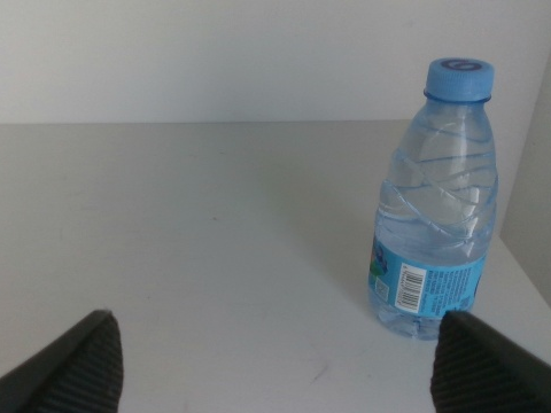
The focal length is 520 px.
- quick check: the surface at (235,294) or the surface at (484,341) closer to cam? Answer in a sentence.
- Comparing the surface at (235,294) with the surface at (484,341), the nearer to the camera is the surface at (484,341).
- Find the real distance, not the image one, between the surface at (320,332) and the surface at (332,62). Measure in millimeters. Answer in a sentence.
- A string stretched from the surface at (320,332) to the surface at (332,62) would measure 361 mm.
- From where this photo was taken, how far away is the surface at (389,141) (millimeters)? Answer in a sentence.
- The camera sees the surface at (389,141) at a depth of 595 mm.
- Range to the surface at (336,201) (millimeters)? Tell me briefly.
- The surface at (336,201) is at a depth of 480 mm.
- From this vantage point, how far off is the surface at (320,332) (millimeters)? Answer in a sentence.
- The surface at (320,332) appears at a camera distance of 333 mm.
